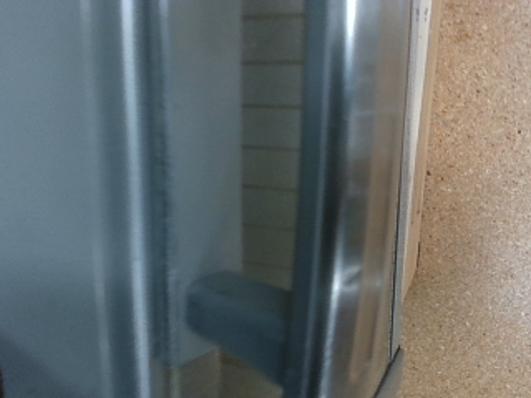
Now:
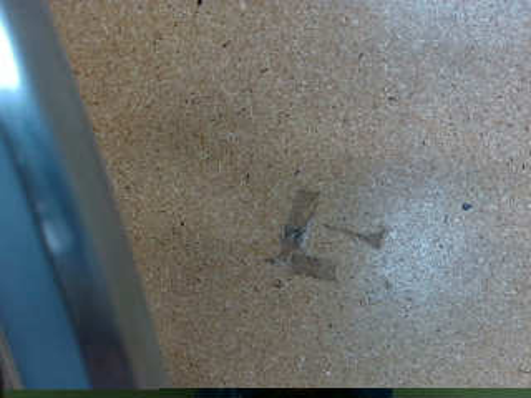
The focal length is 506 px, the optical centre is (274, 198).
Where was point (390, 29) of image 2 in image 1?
out of view
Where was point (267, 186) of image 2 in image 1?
out of view
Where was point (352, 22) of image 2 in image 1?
out of view
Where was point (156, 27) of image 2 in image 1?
out of view
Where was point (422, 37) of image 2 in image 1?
out of view
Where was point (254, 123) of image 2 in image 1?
out of view
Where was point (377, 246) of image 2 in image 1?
out of view
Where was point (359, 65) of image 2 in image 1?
out of view
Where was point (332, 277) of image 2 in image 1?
out of view
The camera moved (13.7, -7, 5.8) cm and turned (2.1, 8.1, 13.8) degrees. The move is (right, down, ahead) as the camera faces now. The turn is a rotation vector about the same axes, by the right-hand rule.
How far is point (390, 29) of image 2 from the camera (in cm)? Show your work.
Match in image 1: out of view, so can't triangulate
Estimated depth ≈ 22.2 cm
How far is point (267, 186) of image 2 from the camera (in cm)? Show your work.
Match in image 1: out of view, so can't triangulate
Estimated depth ≈ 25.0 cm
